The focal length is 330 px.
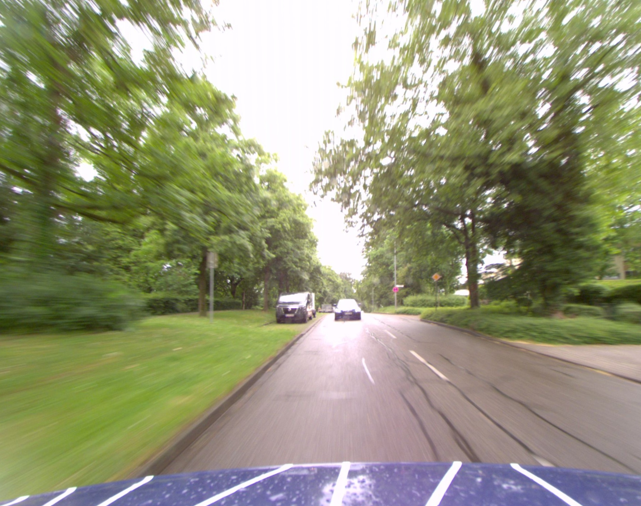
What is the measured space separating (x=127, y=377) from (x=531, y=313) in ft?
54.3

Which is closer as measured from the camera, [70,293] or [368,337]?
[70,293]

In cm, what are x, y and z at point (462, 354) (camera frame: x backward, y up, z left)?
(-879, -288, -410)

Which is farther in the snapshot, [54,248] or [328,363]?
[54,248]

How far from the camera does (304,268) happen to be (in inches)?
1041

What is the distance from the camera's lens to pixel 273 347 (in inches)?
371

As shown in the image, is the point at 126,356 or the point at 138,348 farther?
the point at 138,348

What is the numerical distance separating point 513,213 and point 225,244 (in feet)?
40.5

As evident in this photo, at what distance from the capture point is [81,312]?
7.62 m

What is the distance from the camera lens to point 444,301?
3326 centimetres

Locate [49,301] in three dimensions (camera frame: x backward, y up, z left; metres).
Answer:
(-7.01, -1.03, 5.38)

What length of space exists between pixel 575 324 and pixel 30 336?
50.7ft

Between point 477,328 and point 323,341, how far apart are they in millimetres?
6524

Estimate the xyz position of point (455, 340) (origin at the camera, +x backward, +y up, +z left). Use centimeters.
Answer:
(-1139, -322, -503)

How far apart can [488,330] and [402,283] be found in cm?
2884

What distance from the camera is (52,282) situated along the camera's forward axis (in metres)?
7.66

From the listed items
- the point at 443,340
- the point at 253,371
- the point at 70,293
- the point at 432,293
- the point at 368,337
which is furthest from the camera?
the point at 432,293

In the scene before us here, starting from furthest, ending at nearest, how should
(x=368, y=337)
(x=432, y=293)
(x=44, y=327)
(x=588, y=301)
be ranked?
(x=432, y=293)
(x=588, y=301)
(x=368, y=337)
(x=44, y=327)

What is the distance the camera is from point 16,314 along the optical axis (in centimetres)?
692

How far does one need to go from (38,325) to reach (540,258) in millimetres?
15709

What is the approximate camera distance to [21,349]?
6.36 m

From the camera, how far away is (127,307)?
8358mm

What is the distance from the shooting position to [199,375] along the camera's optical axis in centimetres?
602
